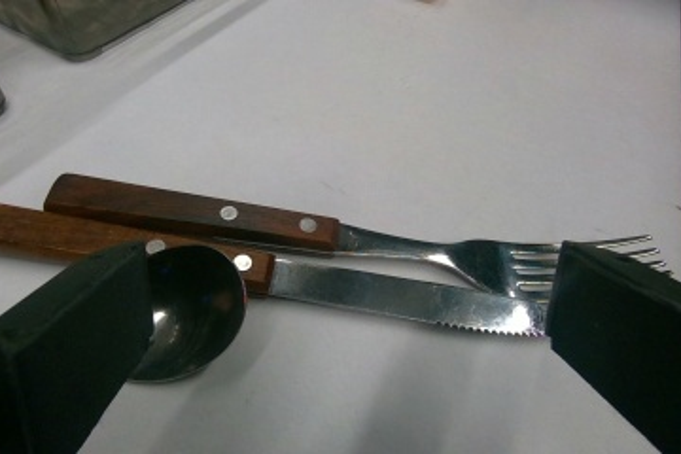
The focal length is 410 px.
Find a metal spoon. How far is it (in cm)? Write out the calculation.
Pixel: (188, 313)
Endpoints: (182, 378), (203, 246)
Span in the image = √((203 - 182)² + (378 - 246)²) = 134 px
True span ≈ 3.6 cm
Depth = focal length · true span / span in the image = 410 · 3.6 / 134 = 11.0 cm
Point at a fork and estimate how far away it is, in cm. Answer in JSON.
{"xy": [364, 235], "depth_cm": 14.3}
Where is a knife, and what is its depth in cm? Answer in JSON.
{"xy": [288, 279], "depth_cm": 12.9}
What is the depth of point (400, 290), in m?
0.133
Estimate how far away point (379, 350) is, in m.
0.125
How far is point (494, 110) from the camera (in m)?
0.201
